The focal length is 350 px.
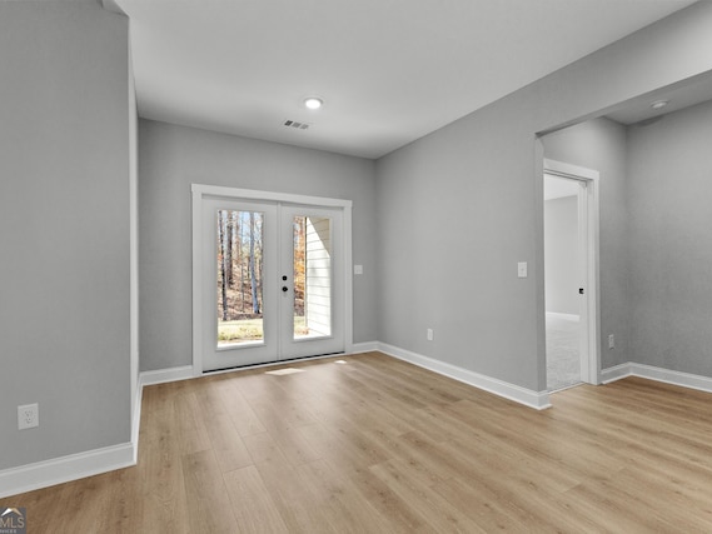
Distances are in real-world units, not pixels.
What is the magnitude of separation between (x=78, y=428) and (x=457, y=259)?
137 inches

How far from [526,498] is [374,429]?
1.08m

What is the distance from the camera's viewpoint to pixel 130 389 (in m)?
2.19

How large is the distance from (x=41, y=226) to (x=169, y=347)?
83.8 inches

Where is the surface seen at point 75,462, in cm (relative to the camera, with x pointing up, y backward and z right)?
(-114, -201, -164)

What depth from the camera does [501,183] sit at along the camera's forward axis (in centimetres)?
340

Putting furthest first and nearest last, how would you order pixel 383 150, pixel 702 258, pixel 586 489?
pixel 383 150 → pixel 702 258 → pixel 586 489

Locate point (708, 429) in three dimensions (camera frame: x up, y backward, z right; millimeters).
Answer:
(-1200, -2674, 2597)

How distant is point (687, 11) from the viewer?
2.18 m

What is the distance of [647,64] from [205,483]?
378 centimetres

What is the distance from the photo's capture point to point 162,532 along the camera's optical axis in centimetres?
160

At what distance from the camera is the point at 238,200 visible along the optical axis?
4.22 metres

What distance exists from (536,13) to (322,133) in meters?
2.47

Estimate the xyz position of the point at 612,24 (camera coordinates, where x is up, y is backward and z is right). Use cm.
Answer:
(158, -234, 167)

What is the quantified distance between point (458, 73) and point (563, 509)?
3.03m

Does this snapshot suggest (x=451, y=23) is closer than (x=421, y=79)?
Yes

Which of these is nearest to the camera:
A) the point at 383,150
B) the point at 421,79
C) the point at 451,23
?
the point at 451,23

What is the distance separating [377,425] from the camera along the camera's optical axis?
271 centimetres

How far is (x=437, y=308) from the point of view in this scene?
420 centimetres

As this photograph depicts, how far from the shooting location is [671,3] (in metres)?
2.15

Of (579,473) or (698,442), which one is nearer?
(579,473)

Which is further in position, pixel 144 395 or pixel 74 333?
pixel 144 395

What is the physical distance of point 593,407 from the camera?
313 cm
